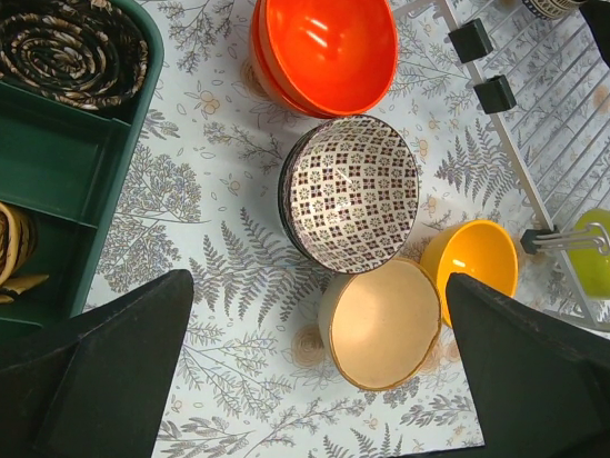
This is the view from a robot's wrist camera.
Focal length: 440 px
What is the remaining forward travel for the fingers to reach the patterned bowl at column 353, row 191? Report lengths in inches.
around 7.1 inches

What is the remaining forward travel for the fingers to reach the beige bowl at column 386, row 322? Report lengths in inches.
around 4.5 inches

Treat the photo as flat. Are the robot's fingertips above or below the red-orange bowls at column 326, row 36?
below

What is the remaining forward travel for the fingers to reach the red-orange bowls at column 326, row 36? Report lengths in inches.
around 10.0 inches

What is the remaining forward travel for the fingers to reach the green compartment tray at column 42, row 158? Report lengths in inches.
around 5.3 inches

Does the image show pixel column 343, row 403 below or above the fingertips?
below

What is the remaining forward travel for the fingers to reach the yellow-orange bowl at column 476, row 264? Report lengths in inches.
around 7.1 inches

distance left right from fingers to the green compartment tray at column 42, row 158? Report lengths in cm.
18.3 centimetres left

